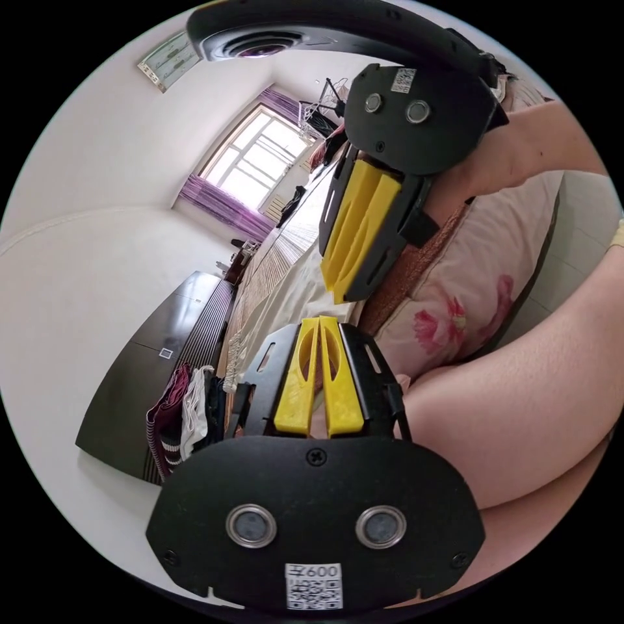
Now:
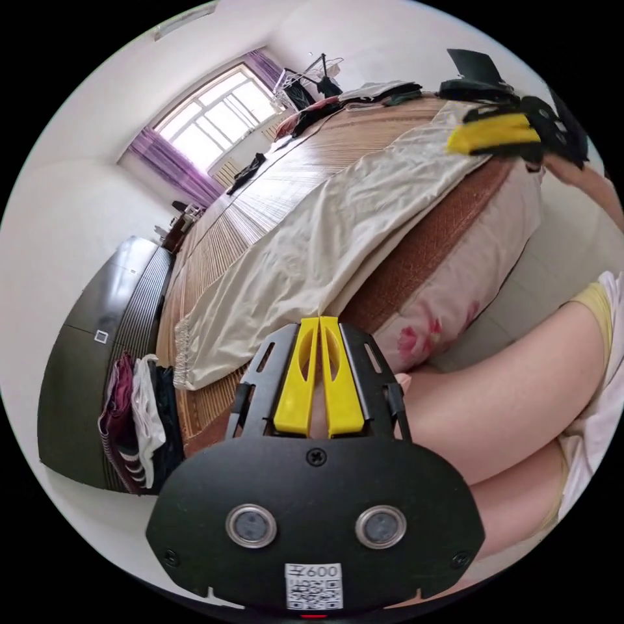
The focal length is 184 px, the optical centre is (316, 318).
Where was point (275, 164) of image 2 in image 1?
[313, 192]
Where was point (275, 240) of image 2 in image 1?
[310, 257]
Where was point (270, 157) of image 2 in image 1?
[309, 188]
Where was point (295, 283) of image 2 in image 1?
[320, 286]
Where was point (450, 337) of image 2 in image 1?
[482, 322]
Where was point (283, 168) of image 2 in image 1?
[319, 195]
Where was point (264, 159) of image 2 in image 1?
[304, 190]
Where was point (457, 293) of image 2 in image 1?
[475, 266]
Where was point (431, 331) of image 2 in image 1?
[452, 314]
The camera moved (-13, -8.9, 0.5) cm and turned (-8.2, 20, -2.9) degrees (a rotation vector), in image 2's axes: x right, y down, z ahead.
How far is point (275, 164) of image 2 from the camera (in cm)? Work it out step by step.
Same point in image 1: (313, 192)
Lens distortion: too large to triangulate
Depth by eye ~ 158.0 cm
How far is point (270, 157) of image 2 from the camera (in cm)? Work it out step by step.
Same point in image 1: (309, 188)
Lens distortion: too large to triangulate
Depth by eye ~ 194.8 cm
